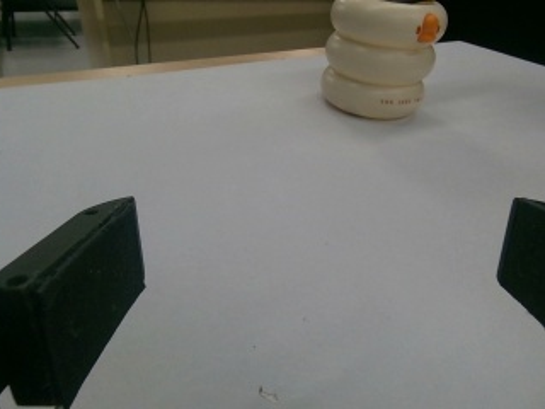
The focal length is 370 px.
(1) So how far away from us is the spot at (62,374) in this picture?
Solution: 6.2 cm
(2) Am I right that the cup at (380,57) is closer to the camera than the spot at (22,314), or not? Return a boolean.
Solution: false
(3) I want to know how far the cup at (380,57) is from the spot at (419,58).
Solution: 3.6 cm
